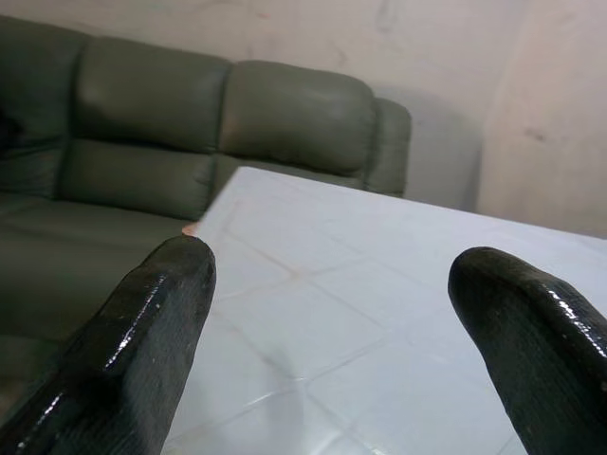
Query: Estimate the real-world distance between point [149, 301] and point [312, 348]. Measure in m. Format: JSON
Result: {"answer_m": 0.246}
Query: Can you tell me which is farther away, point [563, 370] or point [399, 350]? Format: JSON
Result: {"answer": "point [399, 350]"}
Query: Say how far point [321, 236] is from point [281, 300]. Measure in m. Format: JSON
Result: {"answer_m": 0.177}
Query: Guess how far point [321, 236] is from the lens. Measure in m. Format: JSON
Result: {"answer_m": 0.511}
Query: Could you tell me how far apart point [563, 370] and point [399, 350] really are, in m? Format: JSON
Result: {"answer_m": 0.268}
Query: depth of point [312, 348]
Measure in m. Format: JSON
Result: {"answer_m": 0.296}
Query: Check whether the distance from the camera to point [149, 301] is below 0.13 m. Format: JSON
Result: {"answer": true}
